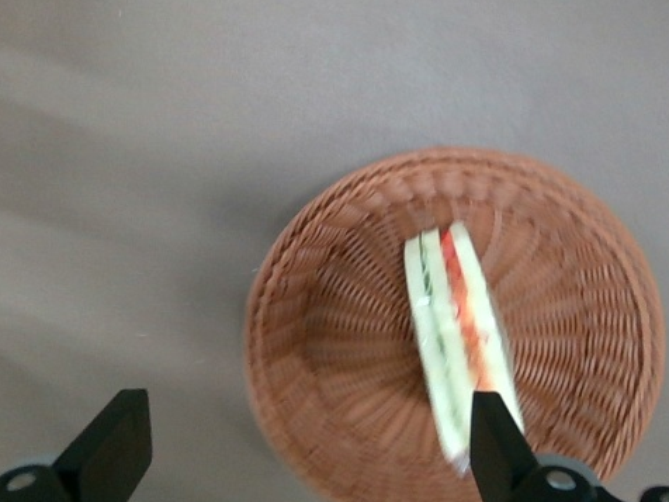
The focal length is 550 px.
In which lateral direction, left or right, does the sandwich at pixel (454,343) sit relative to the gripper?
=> Right
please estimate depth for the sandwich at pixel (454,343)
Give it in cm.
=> Roughly 34.2 centimetres
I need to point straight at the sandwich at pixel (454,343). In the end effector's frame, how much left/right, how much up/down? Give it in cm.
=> Right: 7.5 centimetres; down: 5.2 centimetres
